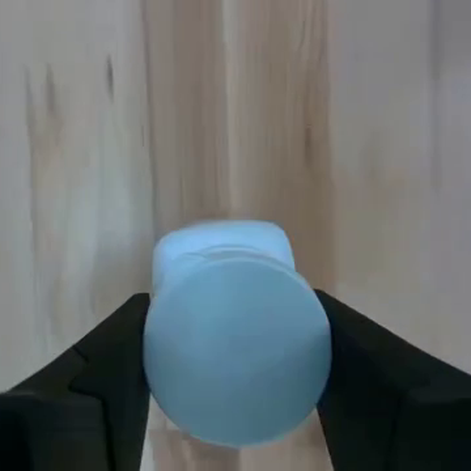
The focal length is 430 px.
The longest measurement of the white bottle near (236, 327) is around 6 cm.
The real-world width of the white bottle near (236, 327) is close to 4 cm.
